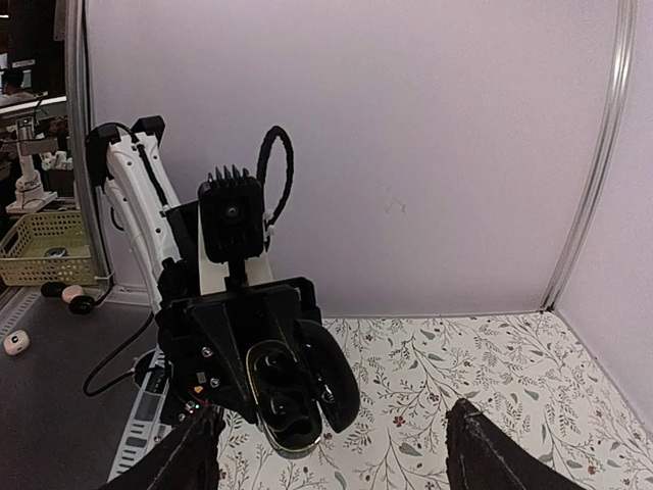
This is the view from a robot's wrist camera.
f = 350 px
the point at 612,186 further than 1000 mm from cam no
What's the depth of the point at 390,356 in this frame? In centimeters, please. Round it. about 56 cm
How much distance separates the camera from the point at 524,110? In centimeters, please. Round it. about 54 cm
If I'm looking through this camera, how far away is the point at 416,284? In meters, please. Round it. about 0.69 m
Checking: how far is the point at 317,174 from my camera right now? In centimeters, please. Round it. about 58 cm
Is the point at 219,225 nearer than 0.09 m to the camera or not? no
